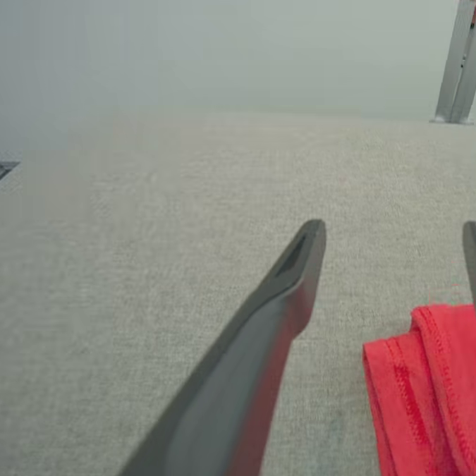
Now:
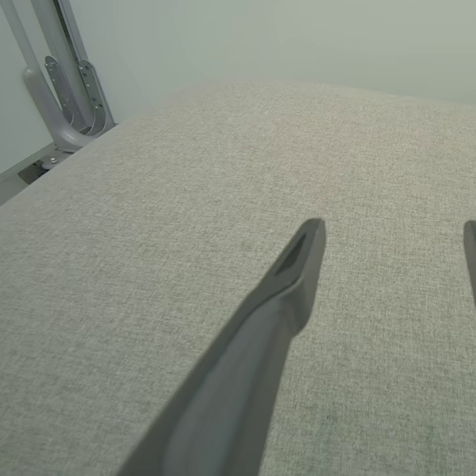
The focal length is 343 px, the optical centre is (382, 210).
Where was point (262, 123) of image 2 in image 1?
[147, 199]
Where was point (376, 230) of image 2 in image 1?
[302, 366]
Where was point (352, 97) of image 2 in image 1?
[267, 138]
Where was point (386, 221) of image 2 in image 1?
[314, 347]
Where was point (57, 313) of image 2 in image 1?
out of view
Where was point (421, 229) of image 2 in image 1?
[359, 351]
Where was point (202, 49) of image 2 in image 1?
[87, 66]
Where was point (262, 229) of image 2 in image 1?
[145, 396]
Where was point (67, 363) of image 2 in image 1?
out of view
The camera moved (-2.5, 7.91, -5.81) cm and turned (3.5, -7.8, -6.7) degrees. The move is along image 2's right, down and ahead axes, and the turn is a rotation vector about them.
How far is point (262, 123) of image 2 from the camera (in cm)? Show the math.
Match in image 1: (147, 199)
Lens distortion: small
Corrected for the turn = (147, 199) rotated by (-3.5, 7.8, 6.7) degrees = (212, 197)
Parallax in y = 197 − 123 = 74 px
Pixels from centre = 197 − 210 = -13 px
Depth = (focal length × move down − pixels from centre × move ahead) / parallax = (343 × 7.91 − (-13) × (-5.81)) / 74 = (2713.13 − 75.53) / 74 = 2637.6 / 74 = 35.6 cm
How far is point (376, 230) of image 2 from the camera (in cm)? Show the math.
Match in image 1: (302, 366)
Lens distortion: small
Corrected for the turn = (302, 366) rotated by (-3.5, 7.8, 6.7) degrees = (330, 380)
Parallax in y = 380 − 230 = 150 px
Pixels from centre = 380 − 210 = 170 px
Depth = (focal length × move down − pixels from centre × move ahead) / parallax = (343 × 7.91 − 170 × (-5.81)) / 150 = (2713.13 − (-987.7)) / 150 = 3700.83 / 150 = 24.7 cm
